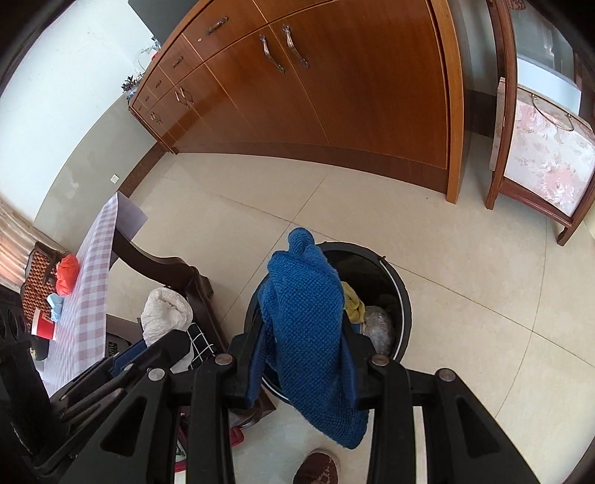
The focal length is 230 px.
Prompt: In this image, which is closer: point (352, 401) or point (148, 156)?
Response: Point (352, 401)

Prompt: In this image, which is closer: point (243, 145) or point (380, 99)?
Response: Point (380, 99)

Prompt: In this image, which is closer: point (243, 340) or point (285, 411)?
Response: Point (243, 340)

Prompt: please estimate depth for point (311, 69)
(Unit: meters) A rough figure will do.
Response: 0.43 m

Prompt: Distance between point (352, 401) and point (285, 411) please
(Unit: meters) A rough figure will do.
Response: 0.52 m

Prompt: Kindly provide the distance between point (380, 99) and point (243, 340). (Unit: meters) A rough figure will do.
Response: 0.55 m

